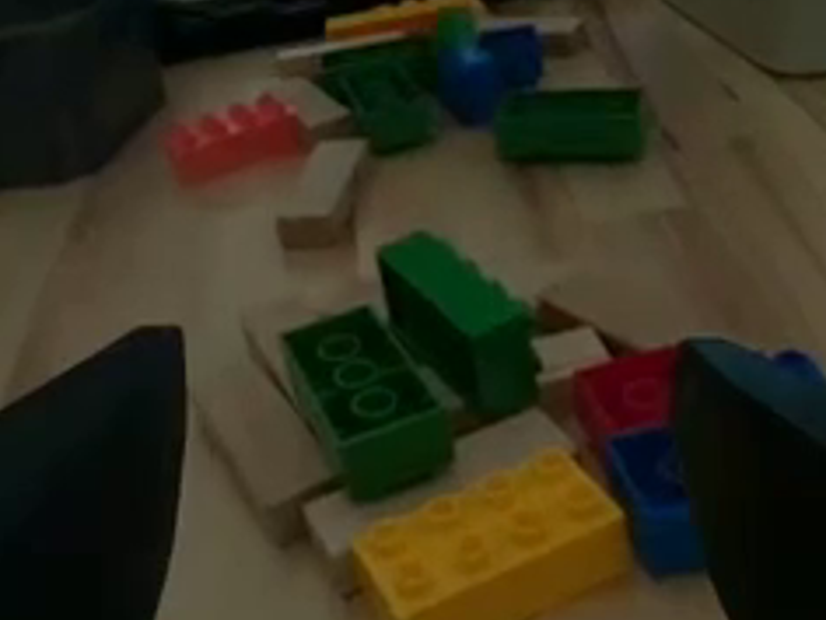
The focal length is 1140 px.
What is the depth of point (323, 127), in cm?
57.2
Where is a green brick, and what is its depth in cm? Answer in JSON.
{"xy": [376, 418], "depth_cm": 30.9}
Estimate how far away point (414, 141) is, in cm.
55.8
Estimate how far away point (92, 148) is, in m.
0.61
